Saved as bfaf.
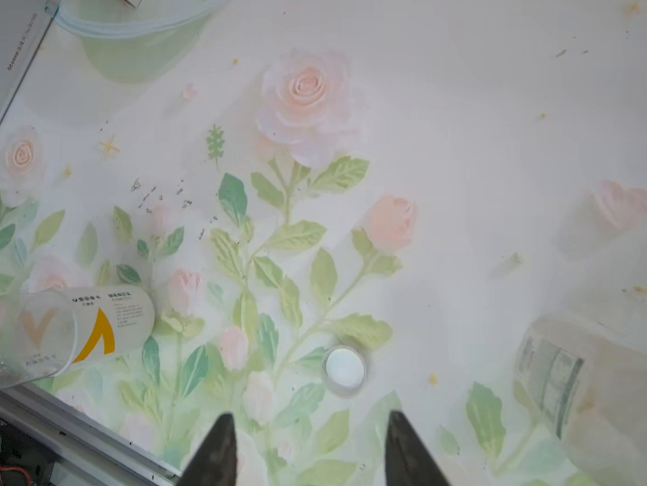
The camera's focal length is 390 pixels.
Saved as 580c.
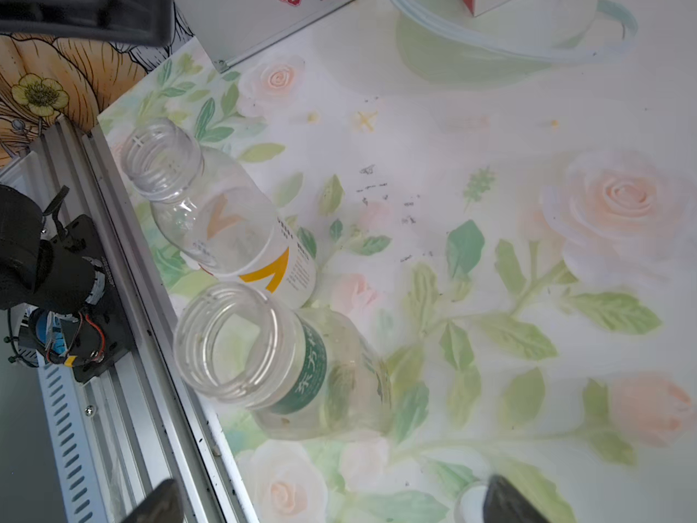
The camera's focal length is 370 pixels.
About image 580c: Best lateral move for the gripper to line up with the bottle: left.
